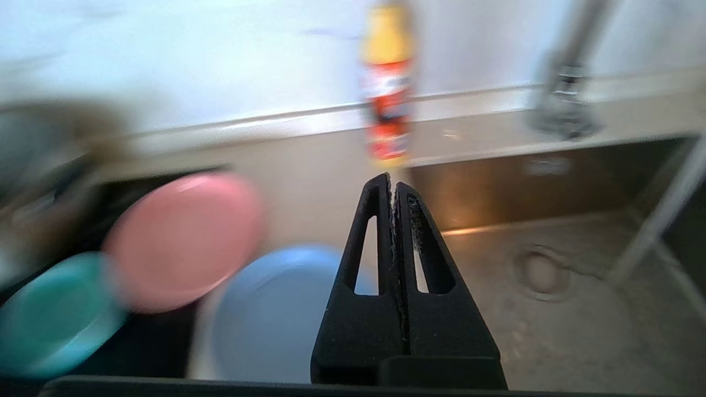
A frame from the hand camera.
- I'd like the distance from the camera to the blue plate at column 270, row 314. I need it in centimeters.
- Its depth is about 44.4 cm.
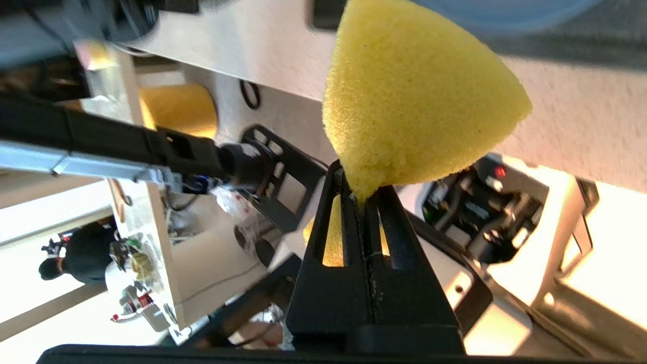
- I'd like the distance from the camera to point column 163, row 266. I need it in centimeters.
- Its depth is about 138.6 cm.
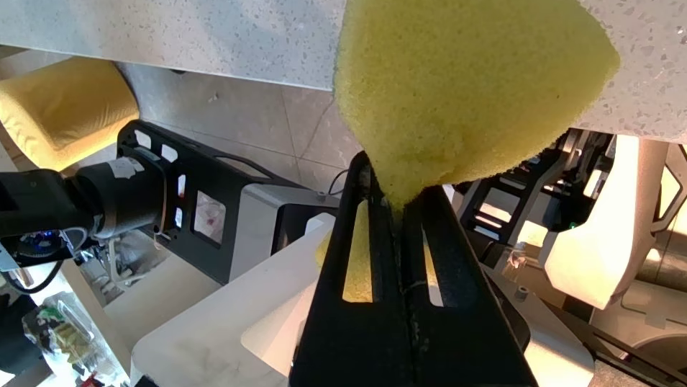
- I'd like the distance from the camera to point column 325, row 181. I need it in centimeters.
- Its depth is about 168.2 cm.
